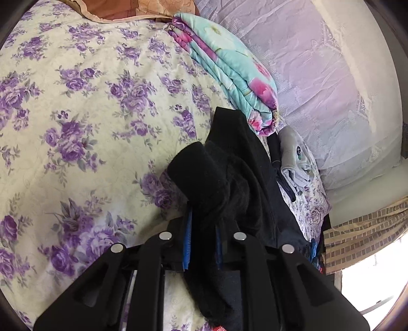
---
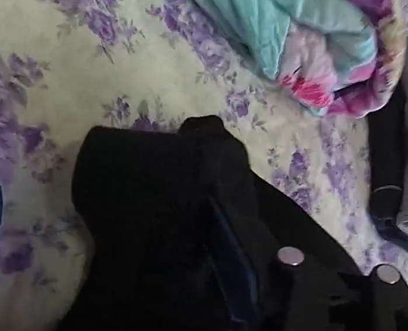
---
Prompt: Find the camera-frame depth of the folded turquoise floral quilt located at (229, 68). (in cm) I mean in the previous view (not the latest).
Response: ~35.1 centimetres.

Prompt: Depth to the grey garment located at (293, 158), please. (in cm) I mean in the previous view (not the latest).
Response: ~45.7 centimetres.

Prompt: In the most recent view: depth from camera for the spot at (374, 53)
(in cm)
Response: ~21.2 centimetres.

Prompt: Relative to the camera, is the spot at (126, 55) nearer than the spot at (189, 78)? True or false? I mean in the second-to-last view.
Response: True.

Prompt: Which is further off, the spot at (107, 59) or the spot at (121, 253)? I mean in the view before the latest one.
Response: The spot at (107, 59).

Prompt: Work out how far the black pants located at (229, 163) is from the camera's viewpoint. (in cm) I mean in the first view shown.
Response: ~18.5 centimetres.

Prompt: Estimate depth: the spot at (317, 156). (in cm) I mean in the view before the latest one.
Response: ~77.9 centimetres.

